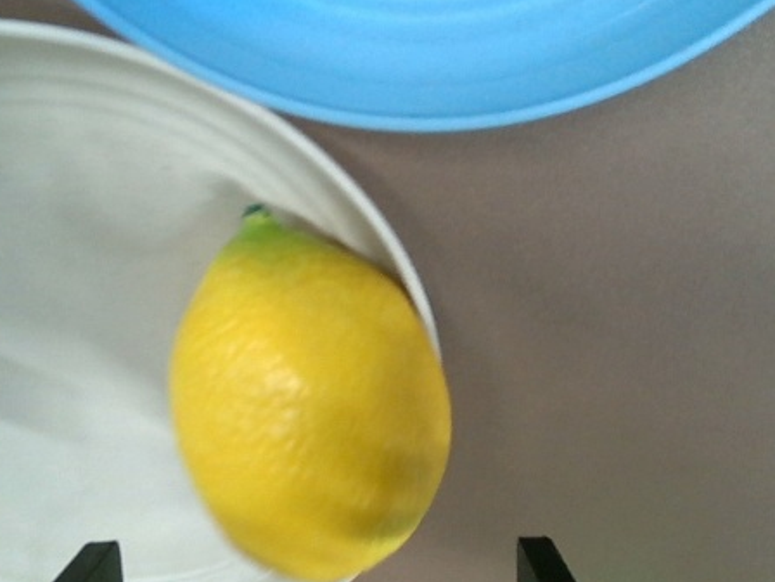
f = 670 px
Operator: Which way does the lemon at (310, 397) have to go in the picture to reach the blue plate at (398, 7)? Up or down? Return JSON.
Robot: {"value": "up"}
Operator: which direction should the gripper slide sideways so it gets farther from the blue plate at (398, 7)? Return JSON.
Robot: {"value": "left"}
